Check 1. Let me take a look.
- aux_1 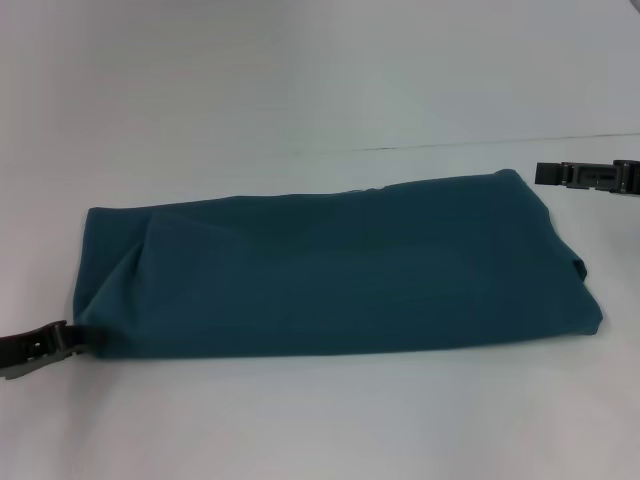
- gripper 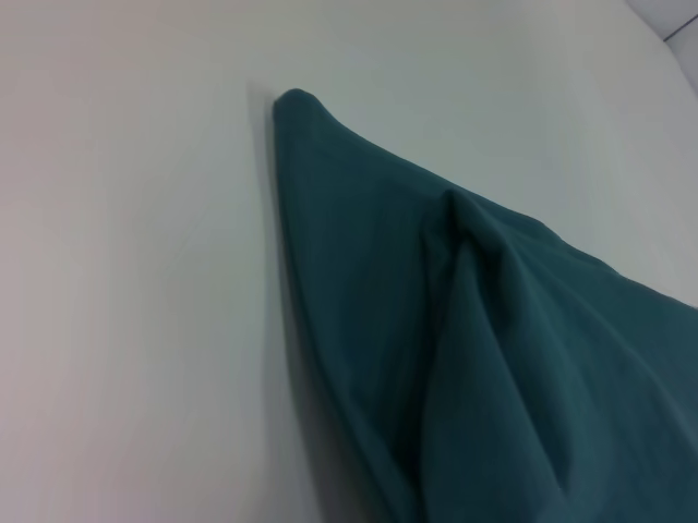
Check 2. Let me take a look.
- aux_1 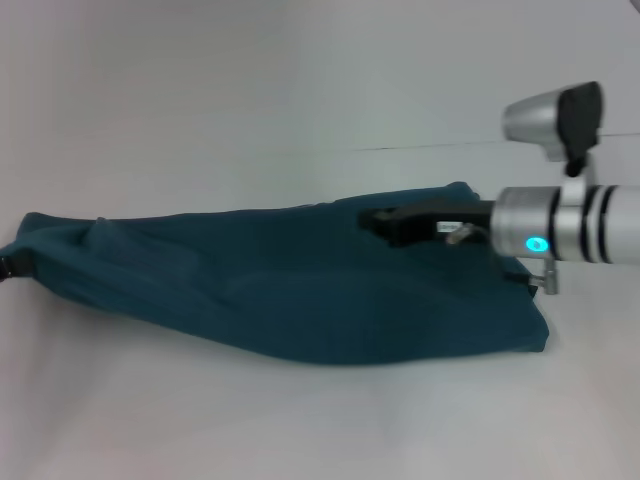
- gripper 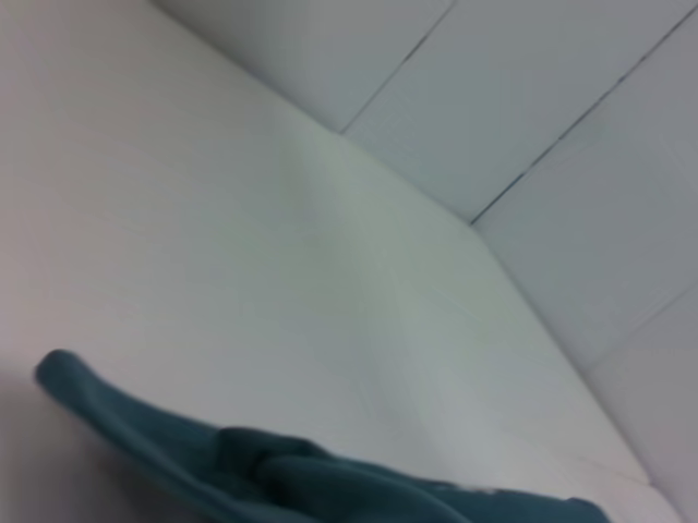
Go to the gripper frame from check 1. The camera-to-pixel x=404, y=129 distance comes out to 359 millimeters.
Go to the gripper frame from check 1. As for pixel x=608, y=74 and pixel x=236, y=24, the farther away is pixel x=608, y=74.
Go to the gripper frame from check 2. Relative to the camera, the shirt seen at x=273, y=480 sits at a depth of 339 millimeters.
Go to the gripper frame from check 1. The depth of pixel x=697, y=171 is 788 millimeters.
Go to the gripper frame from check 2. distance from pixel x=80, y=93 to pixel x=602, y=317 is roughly 877 millimeters
